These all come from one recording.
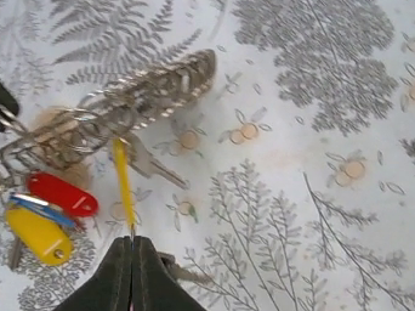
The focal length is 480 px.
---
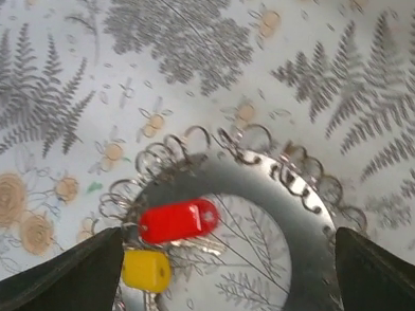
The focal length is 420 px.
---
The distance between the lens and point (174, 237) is 24 cm.
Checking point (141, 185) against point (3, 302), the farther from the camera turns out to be point (141, 185).
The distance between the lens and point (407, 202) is 20 cm.
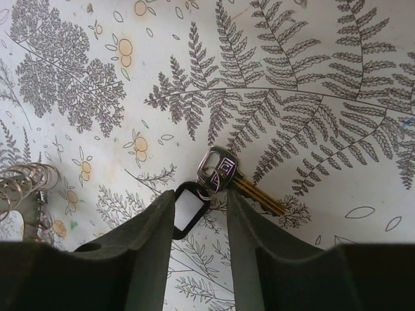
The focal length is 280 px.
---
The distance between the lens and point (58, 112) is 21 cm.
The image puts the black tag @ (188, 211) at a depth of 17 cm.
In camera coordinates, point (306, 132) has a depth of 13 cm.
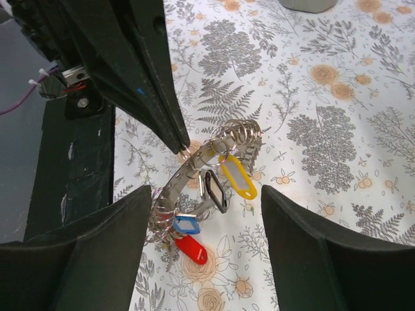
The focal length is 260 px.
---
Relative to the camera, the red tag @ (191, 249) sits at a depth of 28 cm.
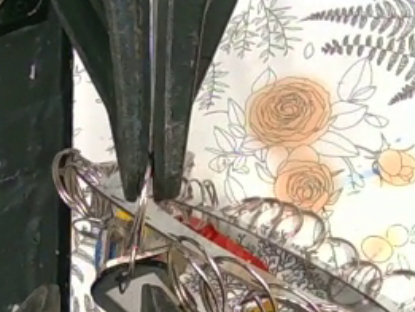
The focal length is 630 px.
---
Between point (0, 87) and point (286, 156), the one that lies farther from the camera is point (0, 87).
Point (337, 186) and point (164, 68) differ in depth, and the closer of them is point (164, 68).
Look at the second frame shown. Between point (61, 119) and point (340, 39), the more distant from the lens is point (61, 119).
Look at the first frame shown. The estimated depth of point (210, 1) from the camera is 33 cm.
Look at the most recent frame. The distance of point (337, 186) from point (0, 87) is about 21 cm.
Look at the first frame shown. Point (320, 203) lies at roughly 26 cm from the camera.
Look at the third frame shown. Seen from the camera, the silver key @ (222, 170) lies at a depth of 15 cm.
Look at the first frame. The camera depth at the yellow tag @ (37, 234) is 27 cm.
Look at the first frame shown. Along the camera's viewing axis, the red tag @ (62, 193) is 28 cm out.
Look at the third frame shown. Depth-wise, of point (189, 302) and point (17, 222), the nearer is point (189, 302).
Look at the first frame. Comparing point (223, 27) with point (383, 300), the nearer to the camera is point (383, 300).
